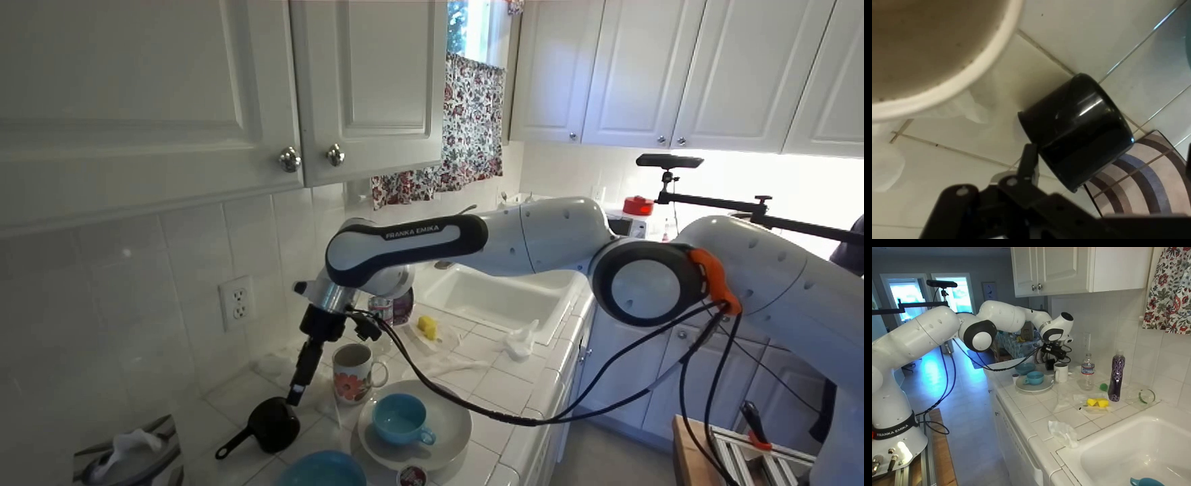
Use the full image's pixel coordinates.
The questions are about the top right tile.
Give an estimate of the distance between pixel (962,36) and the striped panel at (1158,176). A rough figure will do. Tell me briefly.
Around 283 mm, point to point.

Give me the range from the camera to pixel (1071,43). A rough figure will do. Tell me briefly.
Depth: 205 mm.

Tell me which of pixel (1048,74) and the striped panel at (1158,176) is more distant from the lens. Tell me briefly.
The striped panel at (1158,176) sits farther back.

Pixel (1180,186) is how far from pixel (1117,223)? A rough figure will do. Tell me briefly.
Around 240 mm.

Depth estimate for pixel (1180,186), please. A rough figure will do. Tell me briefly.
Roughly 286 mm.

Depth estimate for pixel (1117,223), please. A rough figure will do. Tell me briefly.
About 90 mm.

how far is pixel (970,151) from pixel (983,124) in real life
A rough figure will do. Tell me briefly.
Around 32 mm.

